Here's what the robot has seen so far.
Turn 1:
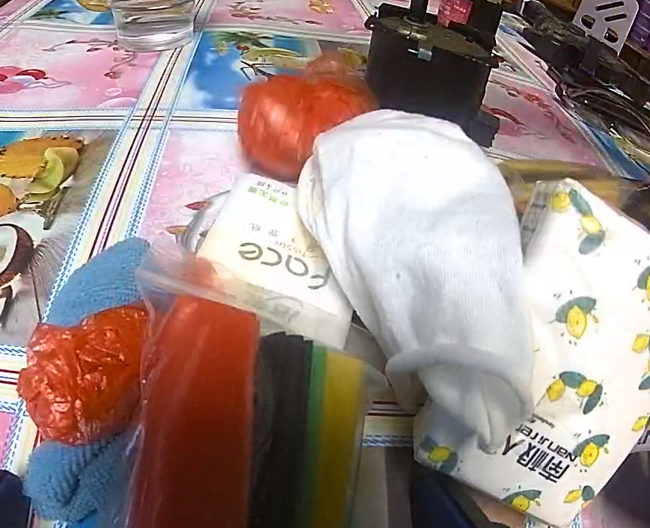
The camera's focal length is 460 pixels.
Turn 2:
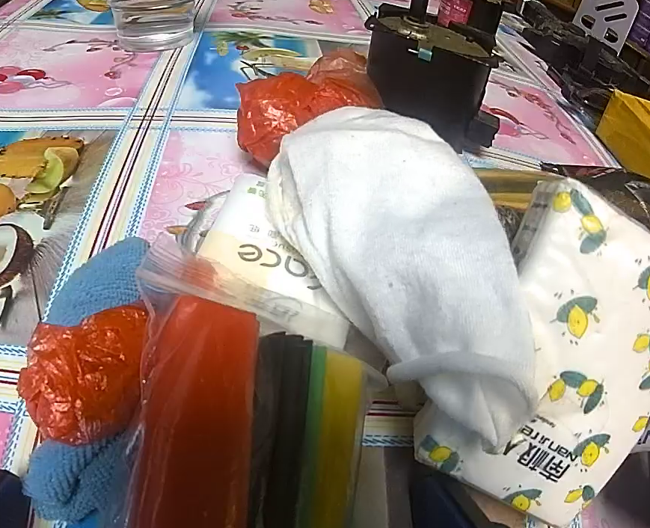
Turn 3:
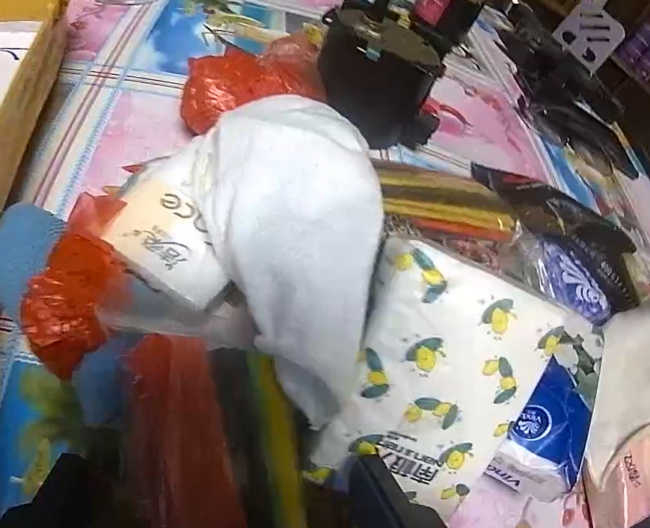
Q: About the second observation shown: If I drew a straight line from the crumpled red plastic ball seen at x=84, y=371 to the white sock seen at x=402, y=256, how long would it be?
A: Around 7.3 cm.
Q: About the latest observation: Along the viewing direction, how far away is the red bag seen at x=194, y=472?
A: Around 8.9 cm.
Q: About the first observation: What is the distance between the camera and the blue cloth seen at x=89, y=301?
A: Around 9.7 cm.
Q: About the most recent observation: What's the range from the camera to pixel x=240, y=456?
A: Around 9.9 cm.
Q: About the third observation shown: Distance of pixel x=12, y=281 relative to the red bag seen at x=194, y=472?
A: Around 7.3 cm.
